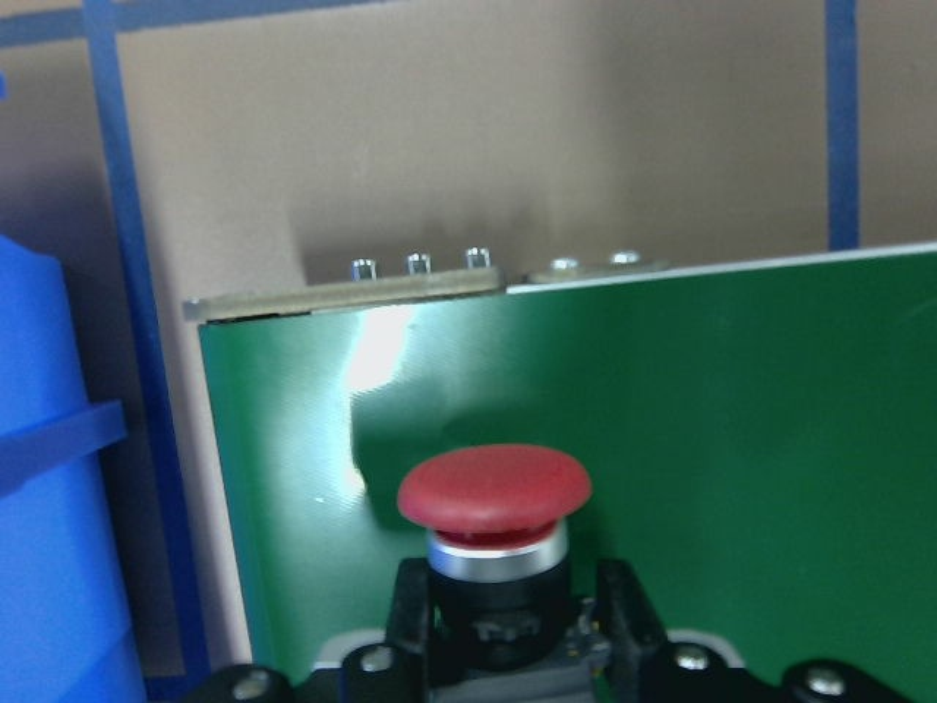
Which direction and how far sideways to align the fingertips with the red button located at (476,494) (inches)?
0.5 in to the left
